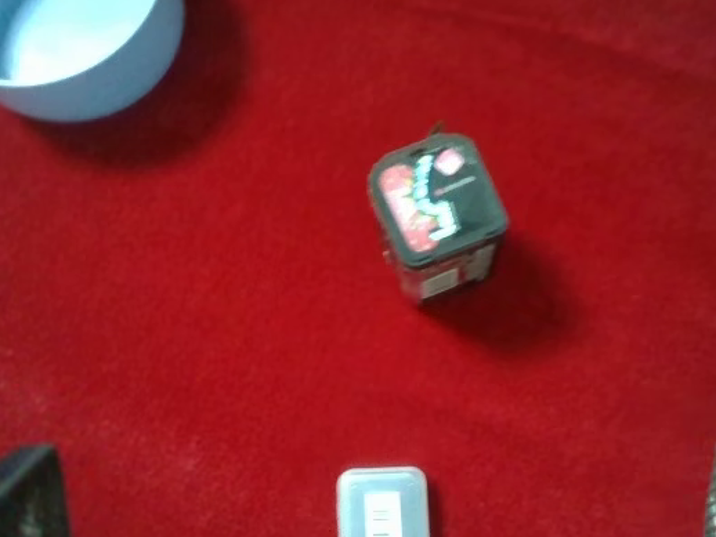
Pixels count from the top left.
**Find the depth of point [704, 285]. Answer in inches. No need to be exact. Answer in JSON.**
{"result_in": 14}

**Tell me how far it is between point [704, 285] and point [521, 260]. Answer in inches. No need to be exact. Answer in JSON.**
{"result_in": 3}

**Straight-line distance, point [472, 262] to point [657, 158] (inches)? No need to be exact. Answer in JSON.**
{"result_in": 5}

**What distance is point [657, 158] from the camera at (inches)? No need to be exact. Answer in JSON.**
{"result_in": 15}

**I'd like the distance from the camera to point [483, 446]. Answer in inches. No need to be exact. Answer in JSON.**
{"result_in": 14}

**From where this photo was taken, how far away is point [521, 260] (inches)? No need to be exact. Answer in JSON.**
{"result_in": 15}

